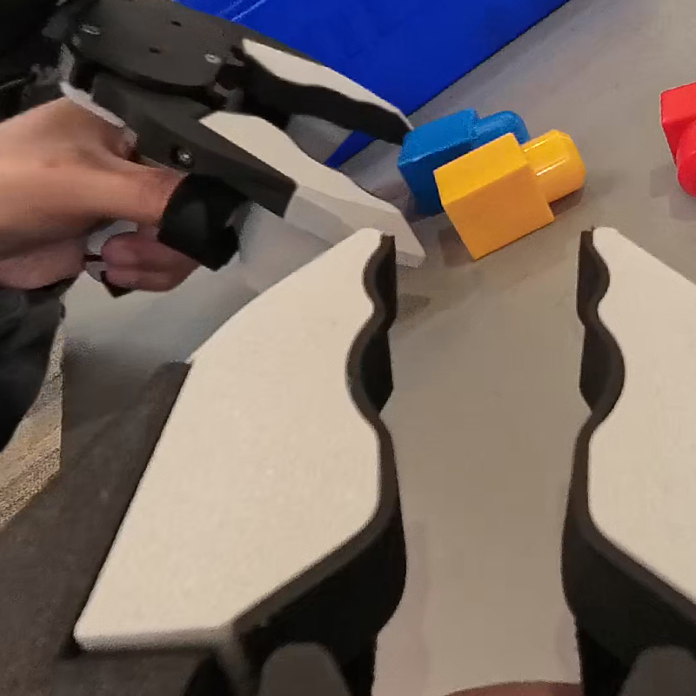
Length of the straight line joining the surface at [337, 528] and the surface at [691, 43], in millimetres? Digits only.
342
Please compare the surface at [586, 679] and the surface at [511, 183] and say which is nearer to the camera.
surface at [586, 679]
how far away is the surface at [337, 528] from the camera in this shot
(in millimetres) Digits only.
74
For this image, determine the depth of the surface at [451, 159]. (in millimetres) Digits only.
307
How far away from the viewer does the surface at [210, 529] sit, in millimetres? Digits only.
77
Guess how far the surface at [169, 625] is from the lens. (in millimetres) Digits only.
69
